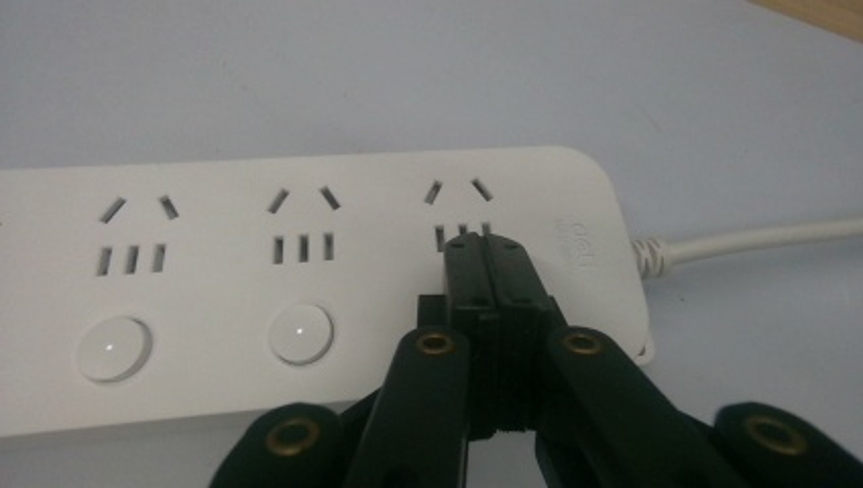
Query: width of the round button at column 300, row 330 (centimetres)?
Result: 1.4
